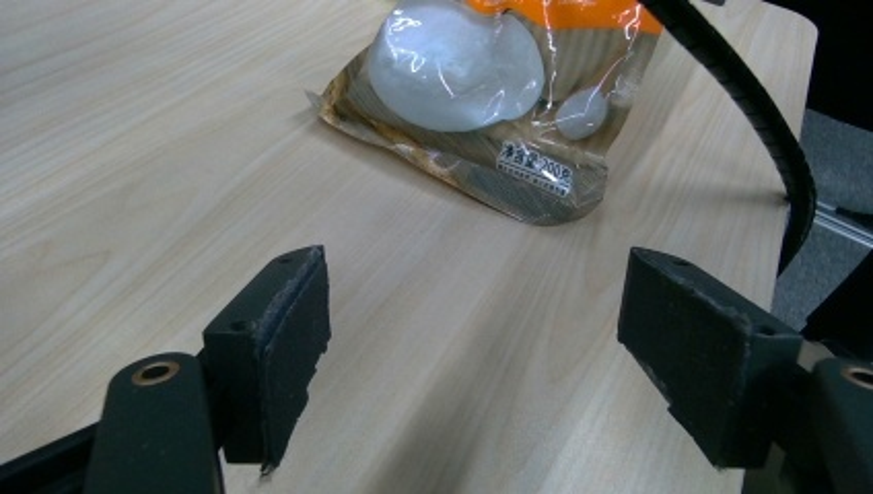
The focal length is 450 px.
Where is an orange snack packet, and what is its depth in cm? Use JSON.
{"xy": [495, 93], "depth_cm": 20.1}
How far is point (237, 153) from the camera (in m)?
0.21
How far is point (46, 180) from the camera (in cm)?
19.2
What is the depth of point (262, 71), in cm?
24.9
